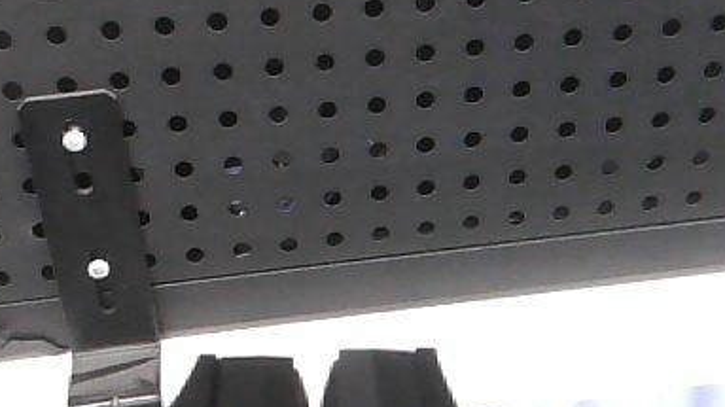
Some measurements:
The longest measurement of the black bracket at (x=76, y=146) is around 100 mm.
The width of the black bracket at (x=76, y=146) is 29 mm.
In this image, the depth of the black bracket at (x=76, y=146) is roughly 292 mm.
